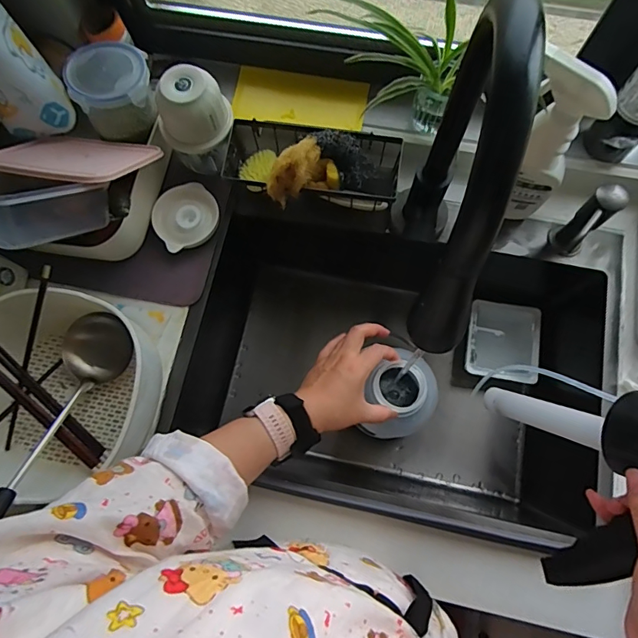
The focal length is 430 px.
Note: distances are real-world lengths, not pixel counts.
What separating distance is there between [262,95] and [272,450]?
52.9 centimetres

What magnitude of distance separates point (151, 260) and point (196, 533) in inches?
15.44

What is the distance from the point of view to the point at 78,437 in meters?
0.547

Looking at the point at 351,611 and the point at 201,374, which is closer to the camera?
the point at 351,611

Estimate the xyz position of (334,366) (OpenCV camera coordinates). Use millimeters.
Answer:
(18, 56, 508)

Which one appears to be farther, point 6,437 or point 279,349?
point 279,349

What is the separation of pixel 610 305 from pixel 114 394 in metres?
0.690

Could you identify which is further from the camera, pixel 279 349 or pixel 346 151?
pixel 279 349

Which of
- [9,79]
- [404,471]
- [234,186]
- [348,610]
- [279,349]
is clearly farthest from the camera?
[279,349]

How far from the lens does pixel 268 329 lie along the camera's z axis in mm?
810

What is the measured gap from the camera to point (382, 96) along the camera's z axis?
1.707ft

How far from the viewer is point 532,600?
1.641 ft

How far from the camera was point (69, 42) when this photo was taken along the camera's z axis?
23.52 inches

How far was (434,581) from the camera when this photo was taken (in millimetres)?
538

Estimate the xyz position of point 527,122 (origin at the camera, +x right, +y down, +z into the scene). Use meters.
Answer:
(0.115, -0.108, 0.236)

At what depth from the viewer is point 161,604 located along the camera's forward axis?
240 mm

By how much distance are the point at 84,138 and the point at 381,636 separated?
2.273ft

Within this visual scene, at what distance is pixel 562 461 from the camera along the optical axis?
0.674 metres

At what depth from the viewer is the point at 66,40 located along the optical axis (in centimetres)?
59.5

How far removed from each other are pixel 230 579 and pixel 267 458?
189mm

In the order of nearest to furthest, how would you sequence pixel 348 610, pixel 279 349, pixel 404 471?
pixel 348 610 < pixel 404 471 < pixel 279 349

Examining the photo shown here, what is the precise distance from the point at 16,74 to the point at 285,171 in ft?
1.129

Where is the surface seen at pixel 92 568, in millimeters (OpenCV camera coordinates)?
(-156, 172, 296)
